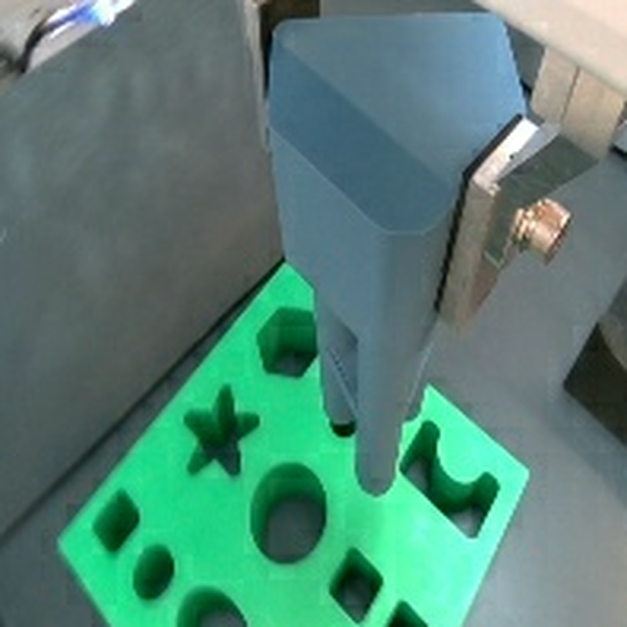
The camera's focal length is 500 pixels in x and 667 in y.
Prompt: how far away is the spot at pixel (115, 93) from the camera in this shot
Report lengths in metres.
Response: 0.384 m

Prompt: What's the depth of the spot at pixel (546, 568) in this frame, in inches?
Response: 14.1 in

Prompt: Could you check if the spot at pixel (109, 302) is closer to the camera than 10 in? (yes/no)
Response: no

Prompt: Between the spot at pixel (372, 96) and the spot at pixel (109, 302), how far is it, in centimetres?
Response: 32.9 cm

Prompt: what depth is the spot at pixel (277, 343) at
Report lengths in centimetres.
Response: 43.5 cm

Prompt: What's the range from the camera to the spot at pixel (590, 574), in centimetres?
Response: 35.4 cm

